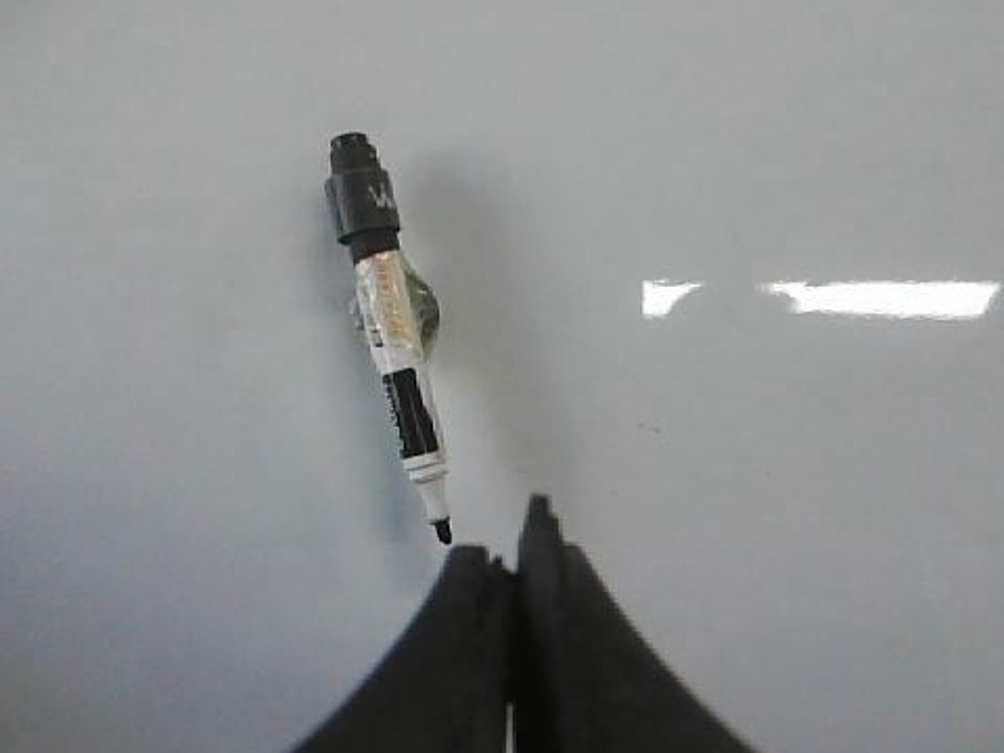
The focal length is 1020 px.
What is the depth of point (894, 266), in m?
0.35
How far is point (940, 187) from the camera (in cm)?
35.1
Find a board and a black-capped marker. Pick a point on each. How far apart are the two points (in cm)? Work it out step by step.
Board: pixel (856, 559), depth ≈ 35.0 cm
Black-capped marker: pixel (394, 360), depth ≈ 33.2 cm
Gap in the image plane ≈ 16.9 cm
Depth gap = 35.0 - 33.2 = 1.8 cm
Distance = √(gap in the image plane² + depth gap²) = √(16.9² + 1.8²) = 17.0 cm
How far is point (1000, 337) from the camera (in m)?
0.35
